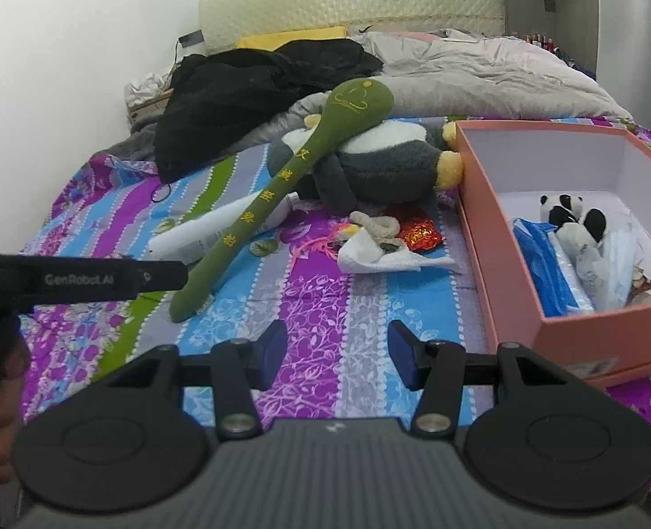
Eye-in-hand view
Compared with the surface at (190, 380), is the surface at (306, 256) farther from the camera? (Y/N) Y.
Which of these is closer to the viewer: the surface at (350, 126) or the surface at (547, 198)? Comparing the surface at (350, 126) and the surface at (547, 198), the smaller distance from the camera belongs to the surface at (547, 198).
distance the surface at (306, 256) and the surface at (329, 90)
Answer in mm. A straight line from the surface at (306, 256) to the surface at (329, 90) would be 440 millimeters long.
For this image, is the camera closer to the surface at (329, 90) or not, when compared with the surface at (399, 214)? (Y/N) N.
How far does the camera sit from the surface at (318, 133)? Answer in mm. In this image, the depth of the surface at (318, 133) is roughly 442 millimeters.
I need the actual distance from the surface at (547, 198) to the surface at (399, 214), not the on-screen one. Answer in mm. The vector from the surface at (547, 198) to the surface at (399, 214) has a length of 209 millimeters.
